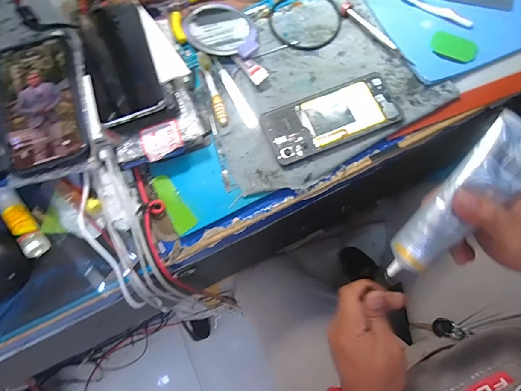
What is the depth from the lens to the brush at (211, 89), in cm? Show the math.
Opposite edges: (202, 53), (224, 127)
True span across the view: about 9.4 cm
Apparent span = sqrt((224 - 202)^2 + (127 - 53)^2) = 77 px
Focal length: about 340 px
Distance = focal length * true span / apparent span = 340 * 9.4 / 77 = 41.5 cm
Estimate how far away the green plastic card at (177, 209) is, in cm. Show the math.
Opposite edges: (154, 177), (190, 230)
True span across the view: about 7.1 cm
Apparent span = sqrt((190 - 154)^2 + (230 - 177)^2) = 64 px
Distance = focal length * true span / apparent span = 340 * 7.1 / 64 = 37.7 cm
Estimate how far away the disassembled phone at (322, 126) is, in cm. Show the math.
Opposite edges: (269, 142), (390, 94)
True span across the view: about 15.5 cm
Apparent span = sqrt((390 - 269)^2 + (142 - 94)^2) = 130 px
Distance = focal length * true span / apparent span = 340 * 15.5 / 130 = 40.5 cm
